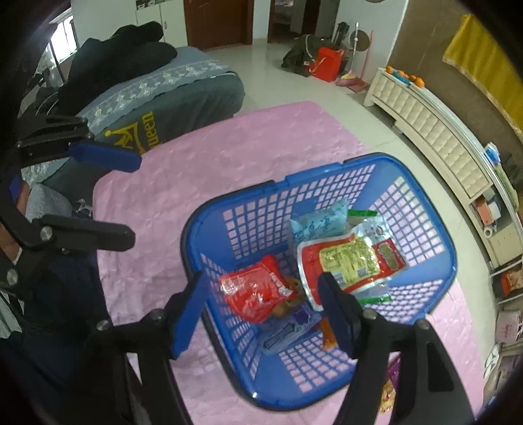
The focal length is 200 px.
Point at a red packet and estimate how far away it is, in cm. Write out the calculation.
Pixel: (253, 293)
Edge pixels: (244, 269), (271, 313)
Span in pixels = √((271 - 244)² + (313 - 269)²) = 52 px
Real span ≈ 5.5 cm
Depth = focal length · real span / span in pixels = 200 · 5.5 / 52 = 21.2 cm
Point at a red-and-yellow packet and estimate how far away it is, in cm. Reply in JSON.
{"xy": [351, 262], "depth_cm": 21.1}
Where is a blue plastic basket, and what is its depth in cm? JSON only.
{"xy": [386, 170], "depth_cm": 20.6}
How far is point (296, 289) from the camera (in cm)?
21.9
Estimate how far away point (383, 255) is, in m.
0.21
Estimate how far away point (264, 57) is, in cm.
158.4
